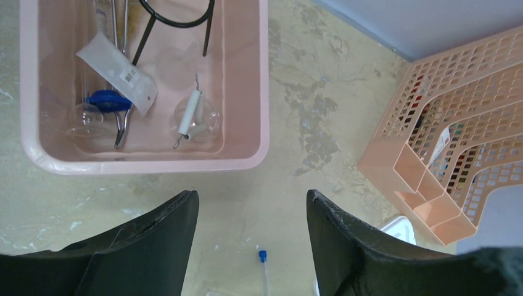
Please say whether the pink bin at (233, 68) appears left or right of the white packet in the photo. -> right
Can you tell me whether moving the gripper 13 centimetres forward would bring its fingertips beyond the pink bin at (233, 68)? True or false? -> false
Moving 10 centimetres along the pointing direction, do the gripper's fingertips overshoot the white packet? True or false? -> false
